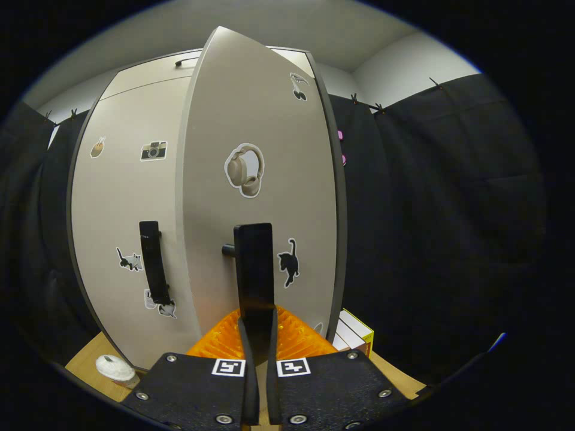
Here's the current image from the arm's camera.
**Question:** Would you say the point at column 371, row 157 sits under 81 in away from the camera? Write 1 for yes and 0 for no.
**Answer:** 1

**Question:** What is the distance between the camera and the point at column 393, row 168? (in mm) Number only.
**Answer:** 903

